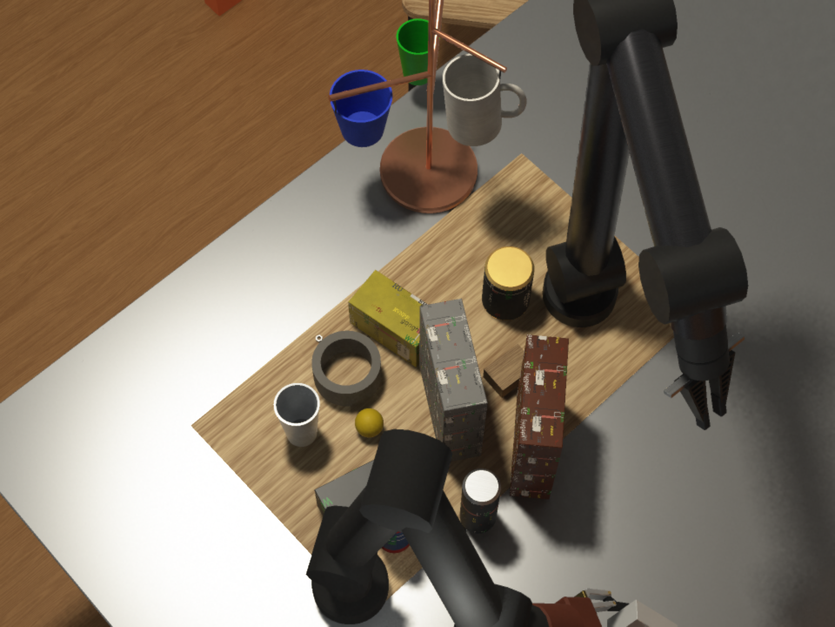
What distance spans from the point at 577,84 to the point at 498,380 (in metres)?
0.572

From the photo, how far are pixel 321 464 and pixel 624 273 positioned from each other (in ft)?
1.733

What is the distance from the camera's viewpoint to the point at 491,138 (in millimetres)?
2134

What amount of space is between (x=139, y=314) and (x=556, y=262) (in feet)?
2.117

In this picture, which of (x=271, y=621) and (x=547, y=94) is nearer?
(x=271, y=621)

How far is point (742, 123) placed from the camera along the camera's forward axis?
244.7 centimetres

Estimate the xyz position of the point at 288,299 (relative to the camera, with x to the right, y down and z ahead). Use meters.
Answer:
(-0.200, -0.022, 2.303)

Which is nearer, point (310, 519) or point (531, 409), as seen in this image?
point (531, 409)

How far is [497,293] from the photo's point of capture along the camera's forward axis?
2211 mm

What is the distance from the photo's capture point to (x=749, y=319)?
2.291 m

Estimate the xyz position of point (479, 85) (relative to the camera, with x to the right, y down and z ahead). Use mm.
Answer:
(89, -326, 2132)

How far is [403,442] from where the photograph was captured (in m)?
1.617

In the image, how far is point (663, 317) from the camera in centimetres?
167.4

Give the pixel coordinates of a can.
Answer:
[479, 501]

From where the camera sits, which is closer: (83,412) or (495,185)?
(83,412)

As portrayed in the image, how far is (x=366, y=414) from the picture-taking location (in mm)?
2172

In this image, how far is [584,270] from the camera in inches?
85.31

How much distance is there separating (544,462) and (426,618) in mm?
282
